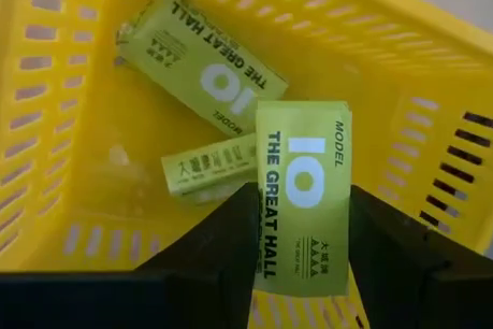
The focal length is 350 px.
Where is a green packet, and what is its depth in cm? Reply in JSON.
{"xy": [303, 128], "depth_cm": 9.6}
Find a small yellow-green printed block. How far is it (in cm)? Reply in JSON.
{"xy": [207, 171], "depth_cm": 11.8}
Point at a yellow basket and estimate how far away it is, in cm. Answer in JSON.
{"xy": [57, 204], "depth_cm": 11.7}
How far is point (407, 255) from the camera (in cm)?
6.4
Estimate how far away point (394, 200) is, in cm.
15.4
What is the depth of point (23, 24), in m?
0.070
